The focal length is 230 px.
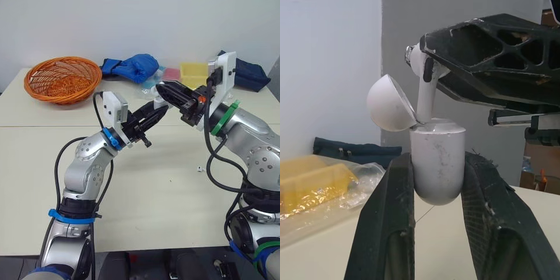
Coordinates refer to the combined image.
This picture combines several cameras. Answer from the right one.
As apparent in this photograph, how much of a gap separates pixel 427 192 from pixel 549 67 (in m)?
0.06

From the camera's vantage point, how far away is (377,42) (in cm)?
87.0

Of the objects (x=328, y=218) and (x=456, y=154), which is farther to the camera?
(x=328, y=218)

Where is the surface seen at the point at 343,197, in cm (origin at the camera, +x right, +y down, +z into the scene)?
(-15.1, 11.4, 45.0)

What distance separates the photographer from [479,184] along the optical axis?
7.0 centimetres

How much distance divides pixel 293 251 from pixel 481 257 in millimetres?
342

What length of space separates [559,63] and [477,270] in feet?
0.23

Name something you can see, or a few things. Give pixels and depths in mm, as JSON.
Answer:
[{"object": "earbud case", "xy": [437, 163], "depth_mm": 77}]

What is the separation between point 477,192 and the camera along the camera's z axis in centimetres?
6.9

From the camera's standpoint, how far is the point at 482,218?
0.06 metres

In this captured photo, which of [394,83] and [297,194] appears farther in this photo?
[297,194]

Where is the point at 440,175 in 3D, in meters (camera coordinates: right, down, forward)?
(0.007, 0.012, 0.078)

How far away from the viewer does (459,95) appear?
10.4cm

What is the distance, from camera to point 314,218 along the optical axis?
1.272ft

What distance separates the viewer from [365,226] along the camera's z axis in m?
0.06

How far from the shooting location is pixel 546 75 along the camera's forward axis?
0.230ft

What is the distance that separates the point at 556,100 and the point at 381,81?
0.06m

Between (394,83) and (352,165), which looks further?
(352,165)
